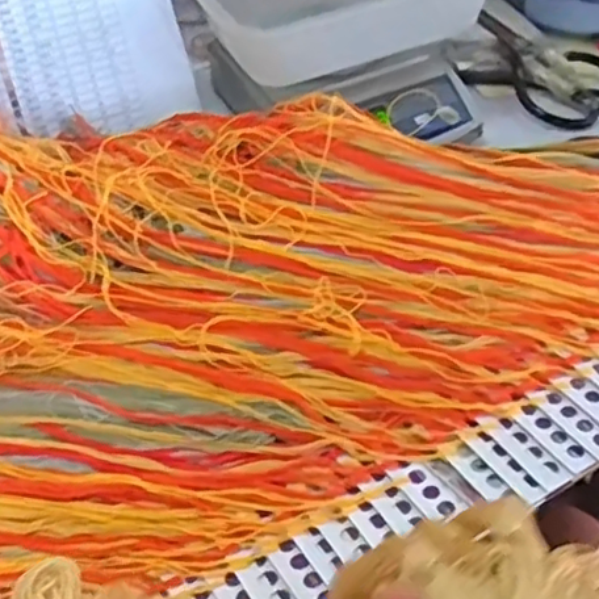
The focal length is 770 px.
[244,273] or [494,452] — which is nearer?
[494,452]

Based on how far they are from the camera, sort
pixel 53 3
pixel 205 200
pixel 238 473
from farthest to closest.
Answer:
1. pixel 53 3
2. pixel 205 200
3. pixel 238 473

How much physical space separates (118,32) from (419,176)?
1.001 ft

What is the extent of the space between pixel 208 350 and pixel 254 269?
3.08 inches

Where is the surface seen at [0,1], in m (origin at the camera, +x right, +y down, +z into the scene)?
(-0.261, -0.260, 0.660)

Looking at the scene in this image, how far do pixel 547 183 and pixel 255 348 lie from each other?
27.5cm

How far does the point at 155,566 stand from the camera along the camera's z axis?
446 mm

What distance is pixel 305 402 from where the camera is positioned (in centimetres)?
51.5

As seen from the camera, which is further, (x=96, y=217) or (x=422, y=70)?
(x=422, y=70)

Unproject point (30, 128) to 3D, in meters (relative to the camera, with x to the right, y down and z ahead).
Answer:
(-0.247, -0.157, 0.694)

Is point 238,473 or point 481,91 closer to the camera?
point 238,473

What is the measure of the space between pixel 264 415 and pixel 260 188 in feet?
0.68

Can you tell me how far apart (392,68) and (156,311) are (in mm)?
328

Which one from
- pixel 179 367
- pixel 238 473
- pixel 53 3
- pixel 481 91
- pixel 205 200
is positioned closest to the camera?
pixel 238 473

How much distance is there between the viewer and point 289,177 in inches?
25.01

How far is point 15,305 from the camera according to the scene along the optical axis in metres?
0.55

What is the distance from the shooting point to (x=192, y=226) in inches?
23.62

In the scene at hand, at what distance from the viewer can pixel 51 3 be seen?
26.72 inches

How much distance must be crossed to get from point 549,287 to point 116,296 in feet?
1.06

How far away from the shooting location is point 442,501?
477 millimetres

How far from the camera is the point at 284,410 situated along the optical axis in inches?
20.16

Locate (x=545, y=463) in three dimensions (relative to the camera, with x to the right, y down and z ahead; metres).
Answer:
(0.155, 0.103, 0.492)

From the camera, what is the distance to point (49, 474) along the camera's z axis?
18.82 inches
